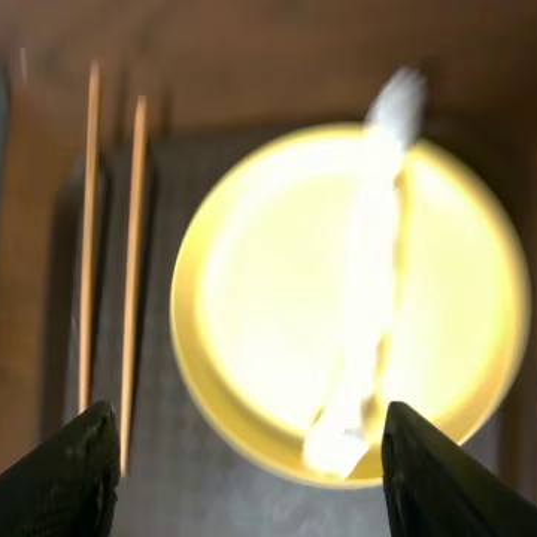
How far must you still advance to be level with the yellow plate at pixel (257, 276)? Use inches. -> 7.4 inches
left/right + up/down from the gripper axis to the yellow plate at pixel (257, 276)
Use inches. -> 0.2 inches to the right, then 2.1 inches down
